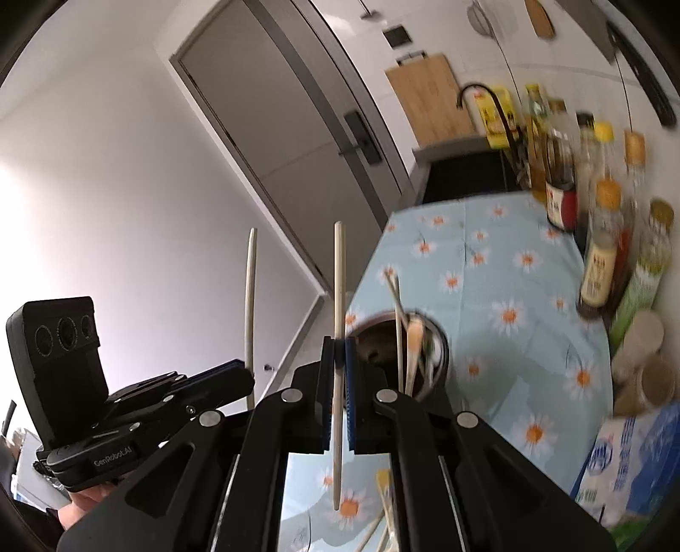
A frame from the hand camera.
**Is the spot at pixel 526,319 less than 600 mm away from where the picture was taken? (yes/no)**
yes

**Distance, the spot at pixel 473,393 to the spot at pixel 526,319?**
My estimate is 139 mm.

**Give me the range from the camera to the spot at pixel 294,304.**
It's roughly 1867 mm from the lens.

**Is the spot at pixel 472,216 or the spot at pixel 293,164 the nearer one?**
The closer one is the spot at pixel 472,216.

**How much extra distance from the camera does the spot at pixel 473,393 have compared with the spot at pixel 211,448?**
That's about 227 mm.

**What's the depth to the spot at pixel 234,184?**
It's about 1478 mm away.

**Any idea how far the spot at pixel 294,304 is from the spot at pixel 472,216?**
Straight line: 1495 mm.

